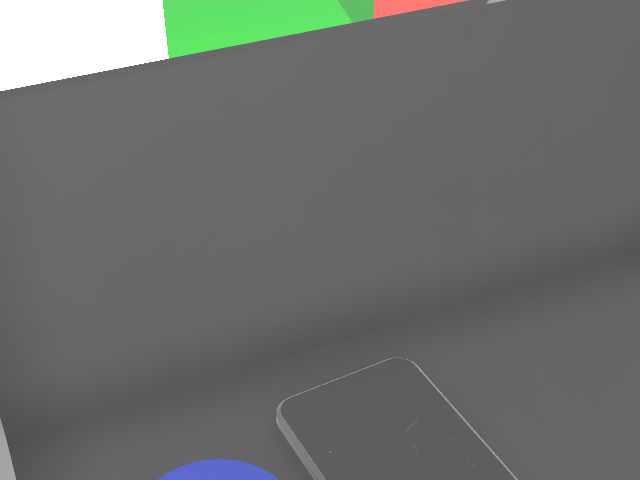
- Please tell me the depth of the spot at (341, 87) as seen from the camera. In cm, please.
- 42.1 cm
- From the camera, how far is the spot at (625, 9) in cm?
- 46.0 cm
- Need the closer of the spot at (216, 36) and the spot at (117, 345) to the camera.
- The spot at (117, 345)
